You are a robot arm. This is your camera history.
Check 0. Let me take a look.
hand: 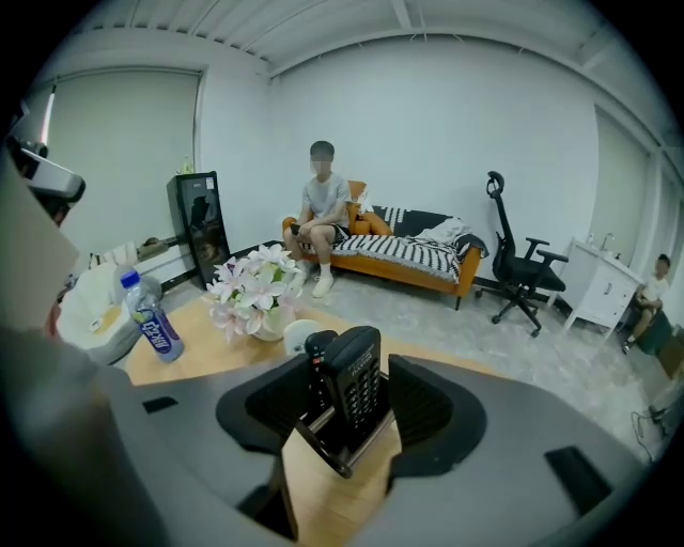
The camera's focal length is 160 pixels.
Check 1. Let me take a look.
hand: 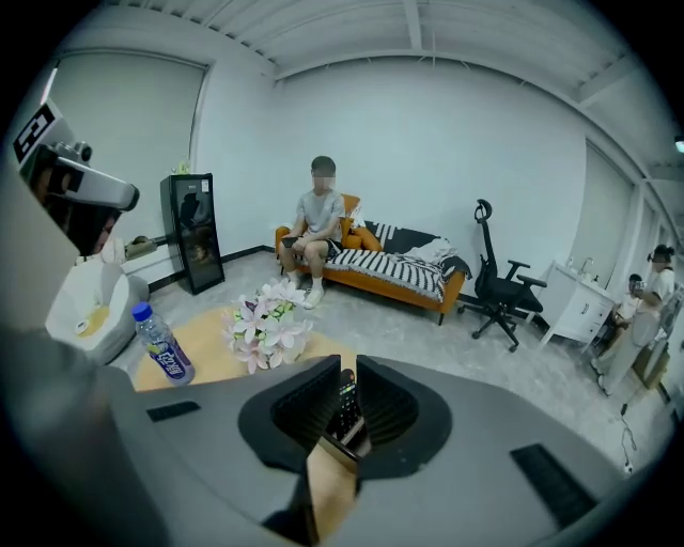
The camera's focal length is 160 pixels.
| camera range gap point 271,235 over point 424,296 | 1205mm |
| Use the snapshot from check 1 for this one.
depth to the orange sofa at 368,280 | 1261mm |
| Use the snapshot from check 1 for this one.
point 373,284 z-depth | 1262mm |
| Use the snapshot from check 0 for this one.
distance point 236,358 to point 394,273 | 1091mm |
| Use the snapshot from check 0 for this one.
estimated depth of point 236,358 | 284mm |
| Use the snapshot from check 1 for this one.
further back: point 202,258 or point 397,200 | point 397,200 |
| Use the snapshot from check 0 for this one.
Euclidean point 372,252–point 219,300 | 1056mm |
